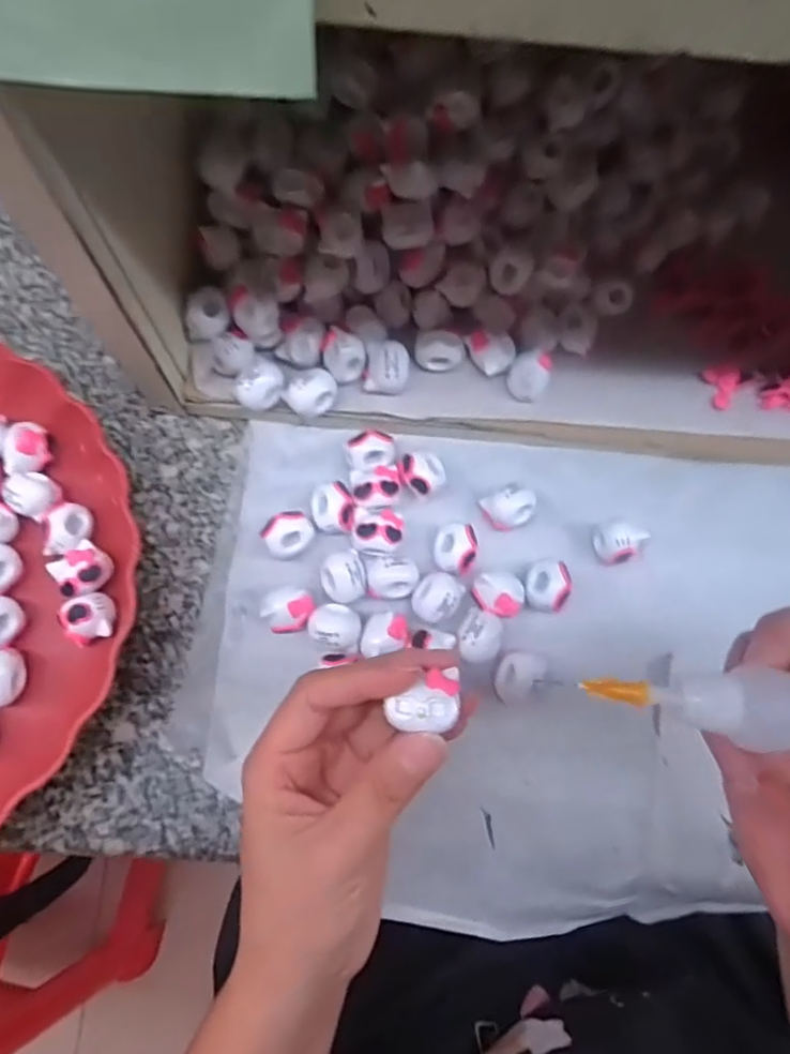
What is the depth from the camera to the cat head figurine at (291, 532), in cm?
30.7
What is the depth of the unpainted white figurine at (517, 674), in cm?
29.2
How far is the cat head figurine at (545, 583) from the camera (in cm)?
30.6
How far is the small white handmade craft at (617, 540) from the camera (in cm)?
31.1
